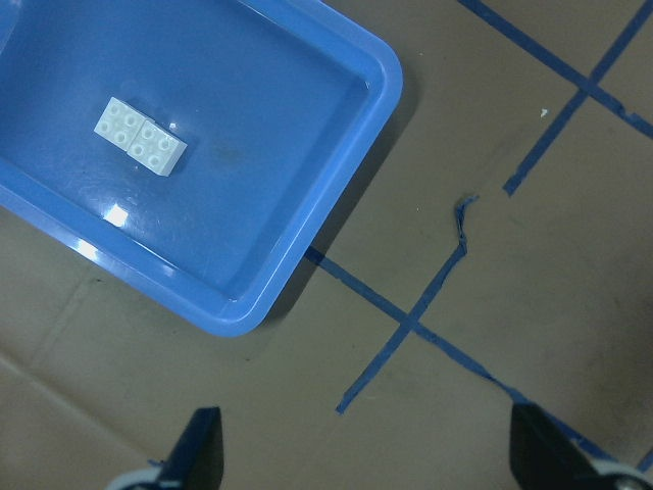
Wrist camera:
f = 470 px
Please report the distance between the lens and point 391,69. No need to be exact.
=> ~356 millimetres
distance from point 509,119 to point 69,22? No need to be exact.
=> ~373 millimetres
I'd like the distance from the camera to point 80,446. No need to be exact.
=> ~433 millimetres
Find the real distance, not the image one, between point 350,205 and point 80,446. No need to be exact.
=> ~330 millimetres
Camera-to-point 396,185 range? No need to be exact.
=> ~393 millimetres
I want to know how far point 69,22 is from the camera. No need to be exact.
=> ~395 millimetres
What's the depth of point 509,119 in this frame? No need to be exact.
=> ~383 millimetres
